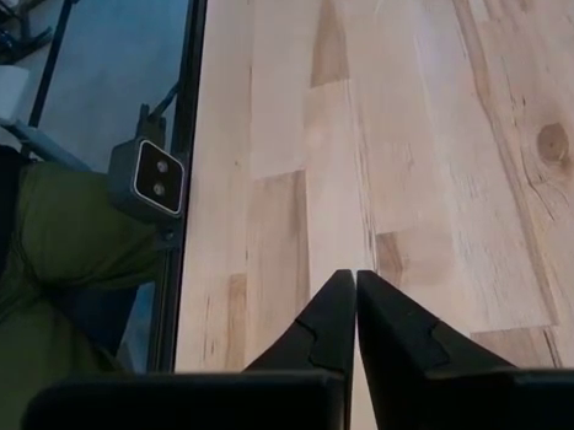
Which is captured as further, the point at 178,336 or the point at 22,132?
the point at 22,132

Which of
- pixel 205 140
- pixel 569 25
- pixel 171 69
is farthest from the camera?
pixel 171 69

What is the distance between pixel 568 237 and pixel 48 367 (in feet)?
2.276

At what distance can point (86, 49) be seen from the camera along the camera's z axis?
2012mm

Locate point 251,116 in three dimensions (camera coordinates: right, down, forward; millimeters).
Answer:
(-27, -78, 317)

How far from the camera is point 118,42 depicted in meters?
1.929

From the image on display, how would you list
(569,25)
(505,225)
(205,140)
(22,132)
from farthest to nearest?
(22,132) > (205,140) > (569,25) > (505,225)

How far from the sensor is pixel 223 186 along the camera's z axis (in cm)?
30.1

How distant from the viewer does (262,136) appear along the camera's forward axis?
0.304 m

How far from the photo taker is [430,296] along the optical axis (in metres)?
0.215

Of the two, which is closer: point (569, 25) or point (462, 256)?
point (462, 256)

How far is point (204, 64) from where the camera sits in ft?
1.184

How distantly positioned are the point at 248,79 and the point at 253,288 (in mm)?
176

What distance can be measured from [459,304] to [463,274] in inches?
0.65

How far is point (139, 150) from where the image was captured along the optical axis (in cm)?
27.1

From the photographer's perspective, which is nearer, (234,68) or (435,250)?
(435,250)

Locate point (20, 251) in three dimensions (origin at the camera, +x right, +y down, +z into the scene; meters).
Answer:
(-0.411, 0.056, 0.647)

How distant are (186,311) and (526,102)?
256 mm

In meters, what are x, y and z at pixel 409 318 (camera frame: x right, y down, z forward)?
(0.023, 0.019, 0.073)

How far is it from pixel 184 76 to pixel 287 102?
0.371 feet

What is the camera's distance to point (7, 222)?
631 millimetres

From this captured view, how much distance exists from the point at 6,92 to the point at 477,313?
0.719 metres

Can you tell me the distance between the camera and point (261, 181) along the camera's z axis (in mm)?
289
